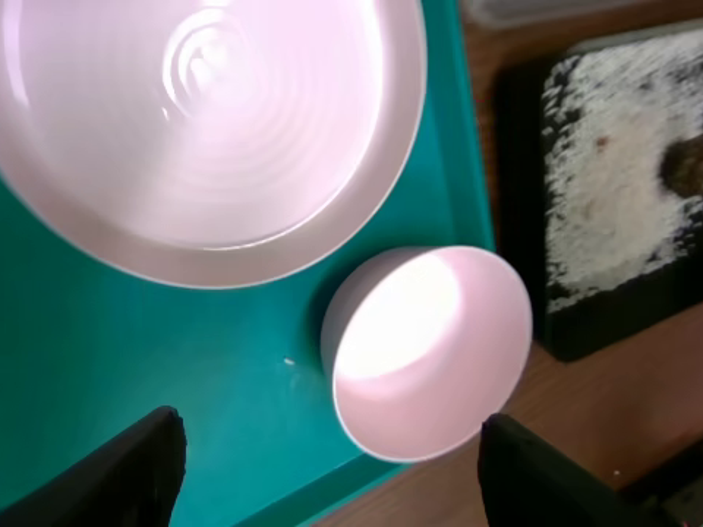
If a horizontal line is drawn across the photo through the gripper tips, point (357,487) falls below it.
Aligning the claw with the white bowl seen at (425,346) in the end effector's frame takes 5.7 centimeters to the right and 10.5 centimeters down.
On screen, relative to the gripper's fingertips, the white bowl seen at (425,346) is higher.
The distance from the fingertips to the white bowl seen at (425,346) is 21.2 centimeters.
